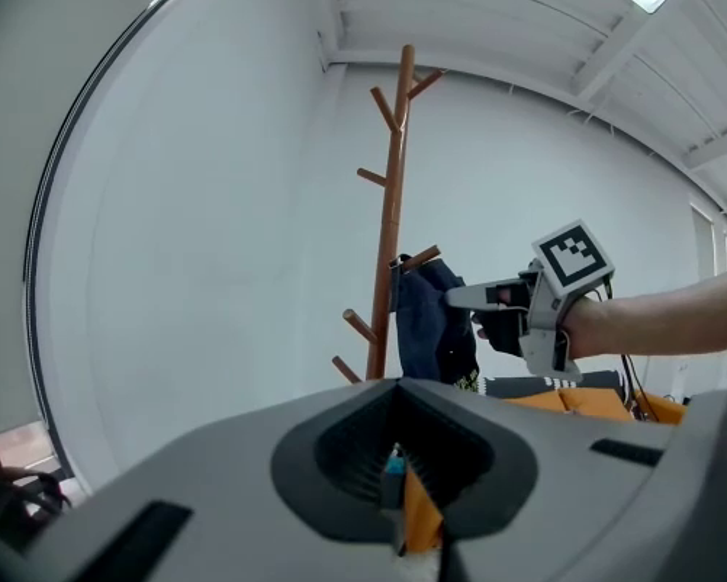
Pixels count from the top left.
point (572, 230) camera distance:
16.8cm
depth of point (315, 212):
115.3cm
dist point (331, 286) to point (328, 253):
17.7cm
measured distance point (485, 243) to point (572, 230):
99.4cm
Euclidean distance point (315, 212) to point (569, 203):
157.2cm
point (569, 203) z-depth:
95.7cm
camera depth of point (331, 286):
115.0cm
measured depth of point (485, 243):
104.4cm
